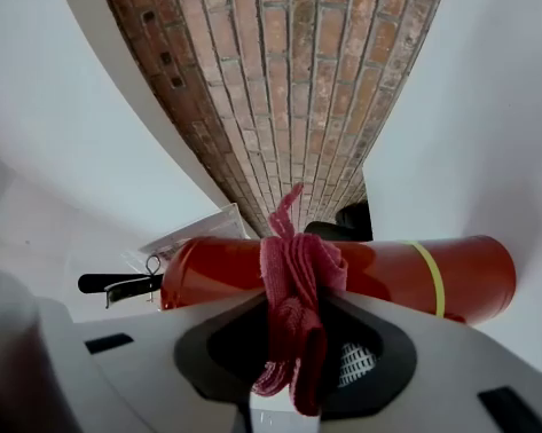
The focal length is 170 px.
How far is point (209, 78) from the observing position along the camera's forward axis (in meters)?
0.387

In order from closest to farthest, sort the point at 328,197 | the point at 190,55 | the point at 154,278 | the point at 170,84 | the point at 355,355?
1. the point at 355,355
2. the point at 154,278
3. the point at 190,55
4. the point at 170,84
5. the point at 328,197

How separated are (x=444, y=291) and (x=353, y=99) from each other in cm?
49.7

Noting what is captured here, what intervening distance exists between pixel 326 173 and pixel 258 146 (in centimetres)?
33.5

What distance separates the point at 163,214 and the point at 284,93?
3.580 ft

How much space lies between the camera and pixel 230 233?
236 mm

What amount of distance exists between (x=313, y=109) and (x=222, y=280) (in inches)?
19.93

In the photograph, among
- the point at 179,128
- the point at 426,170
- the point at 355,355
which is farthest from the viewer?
the point at 179,128

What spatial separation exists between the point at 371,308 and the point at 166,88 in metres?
0.658

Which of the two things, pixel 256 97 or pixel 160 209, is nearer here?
pixel 256 97

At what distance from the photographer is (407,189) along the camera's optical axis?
347 millimetres

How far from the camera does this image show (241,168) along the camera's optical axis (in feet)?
2.643

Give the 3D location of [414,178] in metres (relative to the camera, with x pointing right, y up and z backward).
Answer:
(0.334, 0.087, -0.317)

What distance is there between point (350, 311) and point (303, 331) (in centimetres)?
2.8

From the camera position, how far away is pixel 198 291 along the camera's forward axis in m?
0.137

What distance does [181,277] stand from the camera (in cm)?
14.5

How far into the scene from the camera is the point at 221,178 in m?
0.901

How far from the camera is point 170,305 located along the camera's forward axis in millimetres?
139

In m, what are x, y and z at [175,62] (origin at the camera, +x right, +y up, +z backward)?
(-0.268, 0.393, -0.338)

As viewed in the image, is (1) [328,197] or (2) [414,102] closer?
(2) [414,102]

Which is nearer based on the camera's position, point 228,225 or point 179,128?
point 228,225

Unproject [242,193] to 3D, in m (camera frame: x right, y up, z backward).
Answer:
(-0.175, 0.140, -1.049)

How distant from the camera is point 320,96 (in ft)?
1.320
